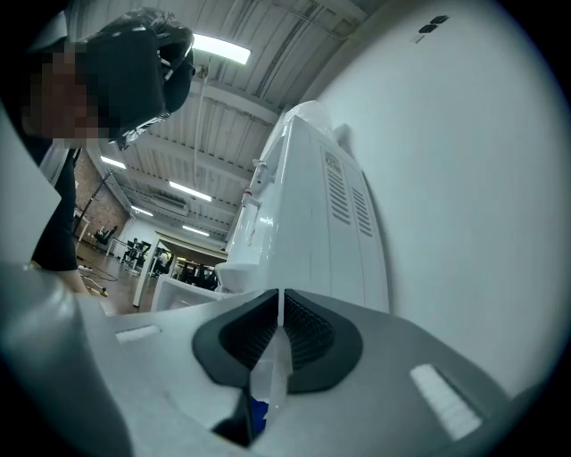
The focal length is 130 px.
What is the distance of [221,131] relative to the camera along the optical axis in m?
2.13

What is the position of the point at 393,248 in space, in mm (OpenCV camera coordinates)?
(240, 49, 242)

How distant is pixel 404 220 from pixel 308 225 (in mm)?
248

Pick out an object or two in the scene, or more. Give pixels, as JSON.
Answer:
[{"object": "tall white water dispenser", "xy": [313, 204]}]

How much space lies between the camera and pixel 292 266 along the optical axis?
0.14m

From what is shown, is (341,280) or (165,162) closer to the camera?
(341,280)

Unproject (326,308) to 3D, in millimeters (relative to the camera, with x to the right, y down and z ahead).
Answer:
(27, 52, 75)

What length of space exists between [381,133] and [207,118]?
9.293 ft

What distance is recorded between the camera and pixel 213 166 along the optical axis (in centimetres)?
260.6

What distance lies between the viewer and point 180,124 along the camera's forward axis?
190.2cm

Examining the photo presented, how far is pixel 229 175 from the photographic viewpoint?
9.173 feet

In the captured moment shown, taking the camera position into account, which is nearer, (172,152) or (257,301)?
(257,301)

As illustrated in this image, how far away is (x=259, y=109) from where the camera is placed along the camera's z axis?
154.6cm

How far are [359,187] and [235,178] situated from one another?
303.0cm

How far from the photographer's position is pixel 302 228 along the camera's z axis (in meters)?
0.15

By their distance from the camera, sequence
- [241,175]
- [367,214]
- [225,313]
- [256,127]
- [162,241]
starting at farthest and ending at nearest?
[241,175]
[256,127]
[162,241]
[367,214]
[225,313]

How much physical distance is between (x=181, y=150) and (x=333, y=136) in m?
3.31

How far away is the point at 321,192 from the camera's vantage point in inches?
8.03
